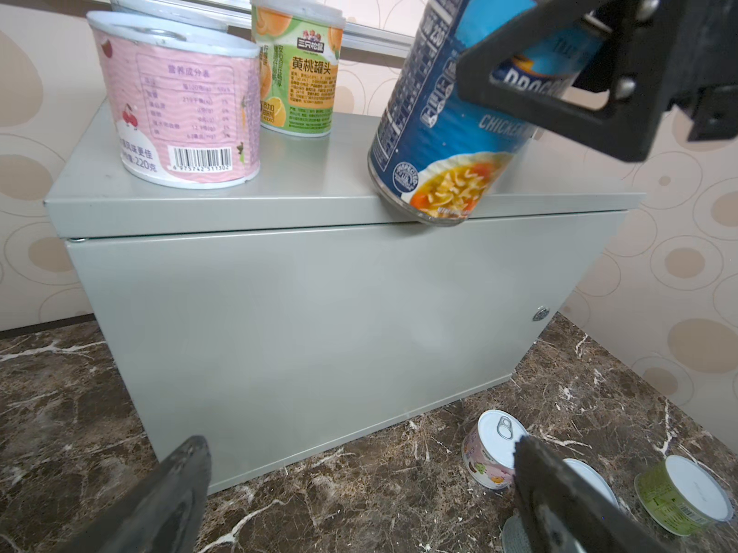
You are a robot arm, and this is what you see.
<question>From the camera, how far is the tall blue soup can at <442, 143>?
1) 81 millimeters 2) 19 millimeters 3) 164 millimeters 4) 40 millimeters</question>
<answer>3</answer>
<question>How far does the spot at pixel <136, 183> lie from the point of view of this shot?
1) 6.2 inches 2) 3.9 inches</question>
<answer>1</answer>
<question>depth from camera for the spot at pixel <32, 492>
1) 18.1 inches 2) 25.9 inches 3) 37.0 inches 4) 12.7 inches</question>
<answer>4</answer>
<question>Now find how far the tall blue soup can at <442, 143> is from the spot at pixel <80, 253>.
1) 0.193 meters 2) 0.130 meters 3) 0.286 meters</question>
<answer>1</answer>
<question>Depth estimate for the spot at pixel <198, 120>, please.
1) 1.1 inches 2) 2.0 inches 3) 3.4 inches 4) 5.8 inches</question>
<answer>4</answer>
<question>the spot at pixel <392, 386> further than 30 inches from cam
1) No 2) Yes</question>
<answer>1</answer>
